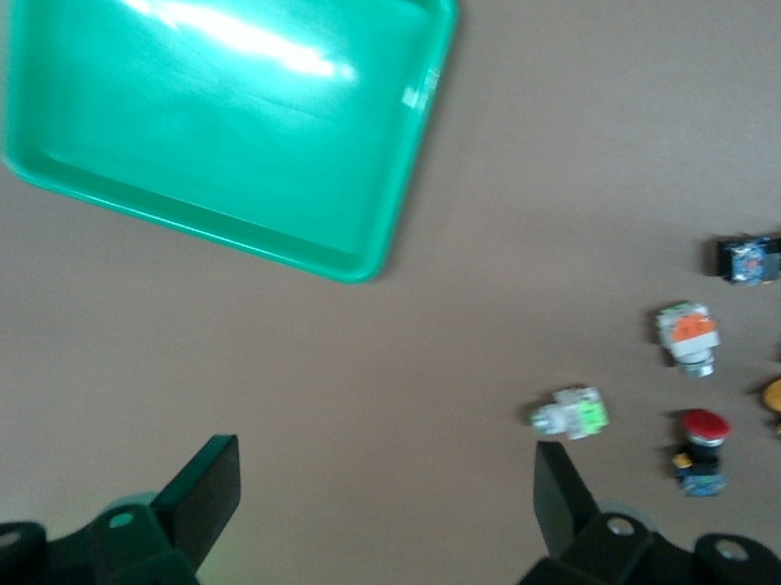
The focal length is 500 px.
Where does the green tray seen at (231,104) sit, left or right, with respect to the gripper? left
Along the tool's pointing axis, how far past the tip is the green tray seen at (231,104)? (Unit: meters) 0.276
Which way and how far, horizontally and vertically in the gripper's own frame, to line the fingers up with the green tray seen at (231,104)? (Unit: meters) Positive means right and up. [-0.149, 0.187]
